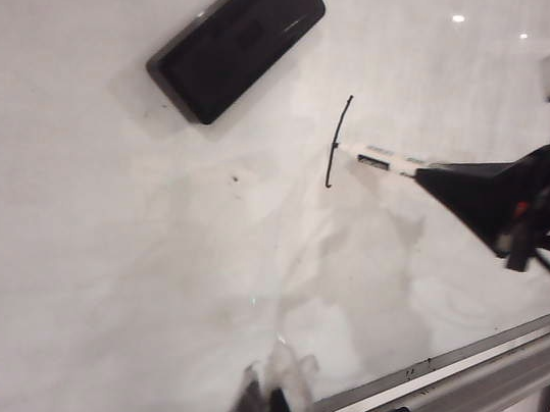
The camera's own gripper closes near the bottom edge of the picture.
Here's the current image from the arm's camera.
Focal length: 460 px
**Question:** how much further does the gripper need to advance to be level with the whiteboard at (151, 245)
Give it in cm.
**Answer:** Roughly 20.5 centimeters

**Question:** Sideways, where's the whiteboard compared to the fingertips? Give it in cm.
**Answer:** 10.1 centimeters left

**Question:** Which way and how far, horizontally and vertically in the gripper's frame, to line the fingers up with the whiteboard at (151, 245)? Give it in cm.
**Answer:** 10.1 centimeters left; 9.9 centimeters down

